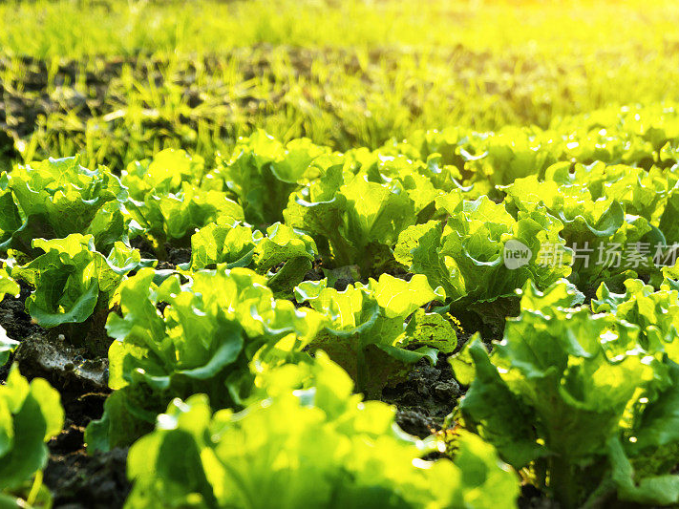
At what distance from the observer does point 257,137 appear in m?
2.99

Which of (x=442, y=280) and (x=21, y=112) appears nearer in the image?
(x=442, y=280)

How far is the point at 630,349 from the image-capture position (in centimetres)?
163

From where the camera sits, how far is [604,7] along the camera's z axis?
1162 cm

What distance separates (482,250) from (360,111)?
9.26ft

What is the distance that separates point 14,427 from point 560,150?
2.68 m

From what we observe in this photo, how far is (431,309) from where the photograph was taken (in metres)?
2.42

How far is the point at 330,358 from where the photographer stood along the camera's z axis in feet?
6.65

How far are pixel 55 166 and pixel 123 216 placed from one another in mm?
376

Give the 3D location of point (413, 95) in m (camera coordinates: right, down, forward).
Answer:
(0.57, -1.22, 5.48)

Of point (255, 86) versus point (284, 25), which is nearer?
point (255, 86)

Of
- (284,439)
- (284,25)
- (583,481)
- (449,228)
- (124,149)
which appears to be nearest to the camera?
(284,439)

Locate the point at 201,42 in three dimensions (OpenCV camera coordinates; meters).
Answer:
(-1.19, -1.84, 6.15)

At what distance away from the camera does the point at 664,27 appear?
29.1 feet

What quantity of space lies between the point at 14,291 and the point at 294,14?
21.4ft

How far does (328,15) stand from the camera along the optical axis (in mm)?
8015

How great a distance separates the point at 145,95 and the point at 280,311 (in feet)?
11.6

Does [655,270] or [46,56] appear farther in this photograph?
[46,56]

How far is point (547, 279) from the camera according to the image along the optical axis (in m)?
2.24

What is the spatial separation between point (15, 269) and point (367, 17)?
6.75 meters

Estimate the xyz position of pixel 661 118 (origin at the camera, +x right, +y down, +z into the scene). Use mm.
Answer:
(1678, -707, 3720)

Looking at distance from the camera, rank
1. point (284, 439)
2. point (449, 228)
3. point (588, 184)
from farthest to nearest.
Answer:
point (588, 184)
point (449, 228)
point (284, 439)

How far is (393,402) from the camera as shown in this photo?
6.86 feet
